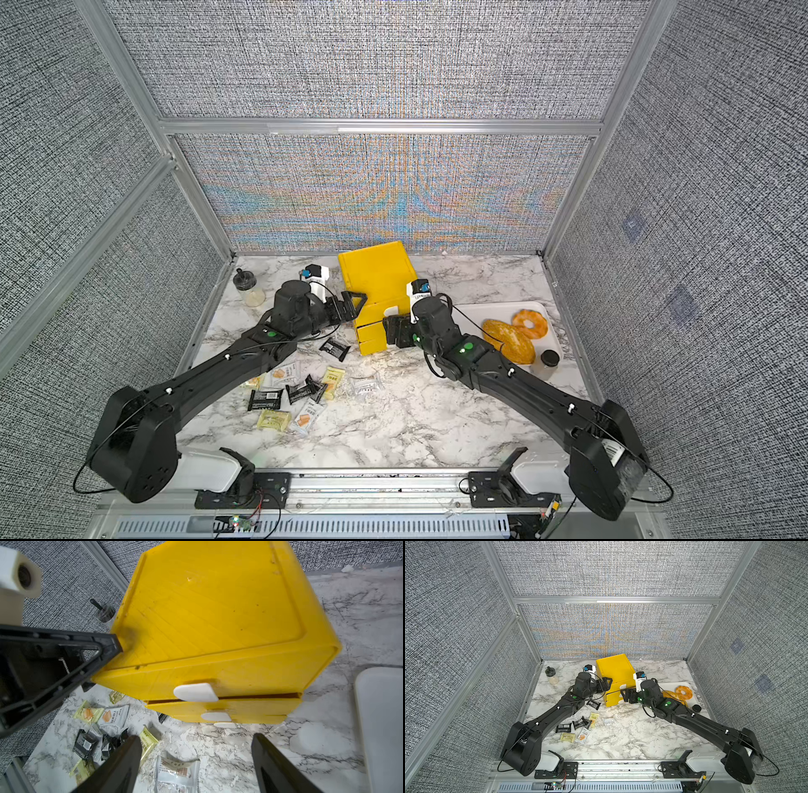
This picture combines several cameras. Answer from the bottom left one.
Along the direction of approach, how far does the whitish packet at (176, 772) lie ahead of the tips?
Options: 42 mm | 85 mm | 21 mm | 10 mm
85 mm

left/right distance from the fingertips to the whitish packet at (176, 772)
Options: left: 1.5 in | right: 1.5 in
left: 1.5 in

